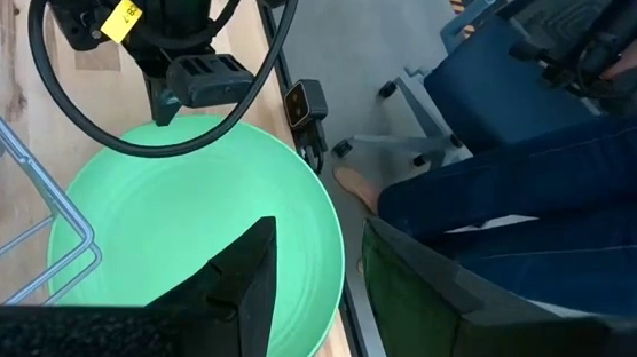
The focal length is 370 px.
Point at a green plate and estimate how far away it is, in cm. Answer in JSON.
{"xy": [170, 207], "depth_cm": 36.2}
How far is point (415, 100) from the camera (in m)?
1.225
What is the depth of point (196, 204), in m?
0.373
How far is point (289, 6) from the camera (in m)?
0.217
